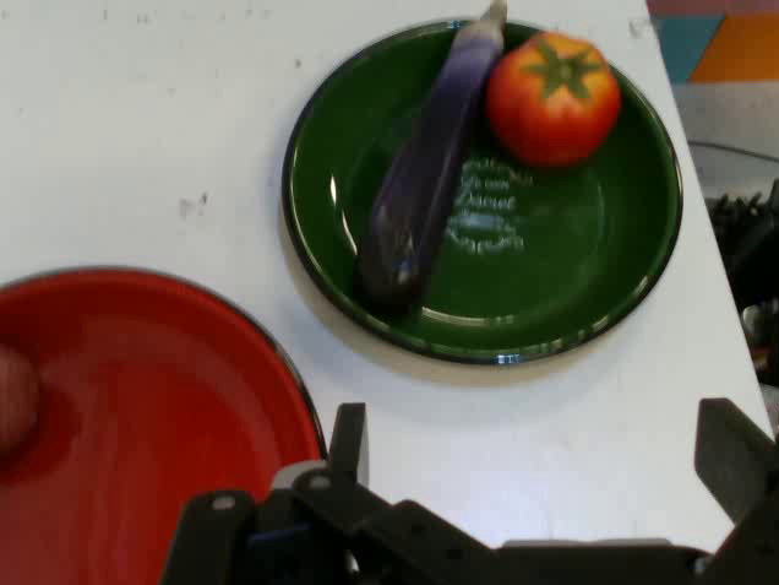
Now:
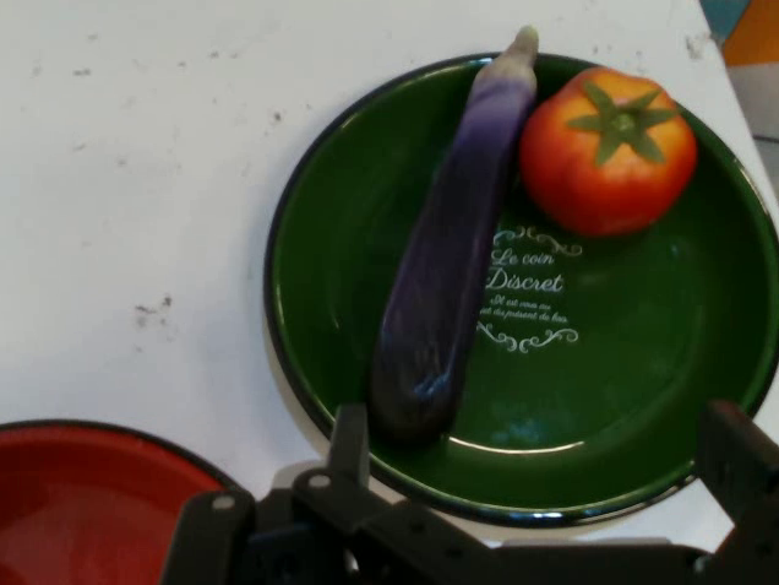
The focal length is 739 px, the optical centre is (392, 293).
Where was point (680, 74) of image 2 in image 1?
[622, 48]
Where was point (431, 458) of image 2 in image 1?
[403, 318]
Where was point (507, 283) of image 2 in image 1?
[472, 200]
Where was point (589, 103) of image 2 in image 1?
[539, 55]
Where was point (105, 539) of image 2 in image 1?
[152, 362]
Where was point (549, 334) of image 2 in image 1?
[501, 239]
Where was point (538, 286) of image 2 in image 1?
[495, 203]
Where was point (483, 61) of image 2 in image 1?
[463, 25]
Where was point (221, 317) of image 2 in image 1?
[245, 212]
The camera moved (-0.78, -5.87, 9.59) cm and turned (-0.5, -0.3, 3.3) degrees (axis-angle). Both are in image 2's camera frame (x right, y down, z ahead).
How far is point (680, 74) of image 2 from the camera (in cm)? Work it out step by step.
Same point in image 1: (622, 48)
Lens distortion: small
With the camera's turn undone = (622, 48) rotated by (0.5, 0.3, -3.3) degrees = (612, 27)
Disparity in x = 612 - 680 = -68 px
Pixels from centre = 612 - 392 = 220 px
Depth = (focal length · move right - pixels from centre · move ahead) / disparity = (739 · (-0.78) - 220 · 9.59) / (-68) = (-576.42 - 2109.8) / (-68) = -2686.22 / (-68) = 39.5 cm
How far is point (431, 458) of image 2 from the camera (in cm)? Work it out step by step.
Same point in image 1: (403, 318)
Lens distortion: small
With the camera's turn undone = (403, 318) rotated by (0.5, 0.3, -3.3) degrees = (408, 311)
Disparity in y = 311 - 458 = -147 px
Pixels from centre = 311 - 293 = 18 px
Depth = (focal length · move down - pixels from centre · move ahead) / disparity = (739 · (-5.87) - 18 · 9.59) / (-147) = (-4337.93 - 172.62) / (-147) = -4510.55 / (-147) = 30.7 cm
